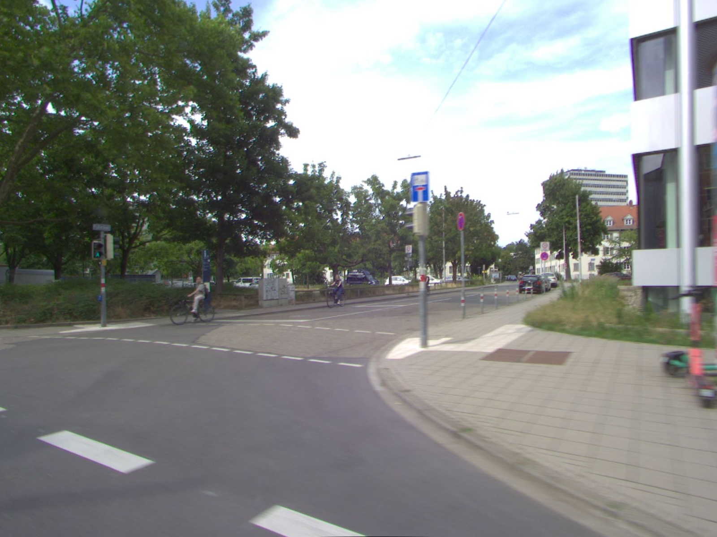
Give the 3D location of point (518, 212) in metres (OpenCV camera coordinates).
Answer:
(17.69, -5.90, 47.99)

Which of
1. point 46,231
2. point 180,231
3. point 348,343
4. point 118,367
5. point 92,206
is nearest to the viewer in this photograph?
point 118,367

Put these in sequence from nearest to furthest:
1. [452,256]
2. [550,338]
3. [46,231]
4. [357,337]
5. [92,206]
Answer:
[550,338]
[357,337]
[92,206]
[46,231]
[452,256]

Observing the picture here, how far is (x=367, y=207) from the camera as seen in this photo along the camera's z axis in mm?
34478

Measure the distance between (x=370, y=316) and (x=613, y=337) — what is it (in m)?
9.29

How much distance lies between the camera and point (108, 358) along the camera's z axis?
8.53 meters

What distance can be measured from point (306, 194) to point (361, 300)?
768cm

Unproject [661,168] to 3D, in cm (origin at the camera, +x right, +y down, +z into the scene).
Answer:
(1159, -370, 1651)

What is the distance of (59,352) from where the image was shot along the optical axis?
9.40 metres

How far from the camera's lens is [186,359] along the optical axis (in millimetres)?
8422

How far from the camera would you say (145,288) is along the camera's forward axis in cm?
1944

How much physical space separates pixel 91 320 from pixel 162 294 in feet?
10.8

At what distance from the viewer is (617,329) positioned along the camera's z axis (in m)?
10.4

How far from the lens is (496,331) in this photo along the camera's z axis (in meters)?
11.2

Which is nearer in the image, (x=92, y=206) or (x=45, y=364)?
(x=45, y=364)

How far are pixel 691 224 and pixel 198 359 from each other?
38.3ft

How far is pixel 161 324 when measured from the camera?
53.8 ft

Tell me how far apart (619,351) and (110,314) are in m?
17.1

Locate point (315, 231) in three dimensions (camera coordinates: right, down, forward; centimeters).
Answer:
(-287, -241, 2962)

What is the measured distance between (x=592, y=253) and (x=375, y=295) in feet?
187

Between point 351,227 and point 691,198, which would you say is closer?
point 691,198

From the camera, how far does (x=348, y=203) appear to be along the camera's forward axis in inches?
1340
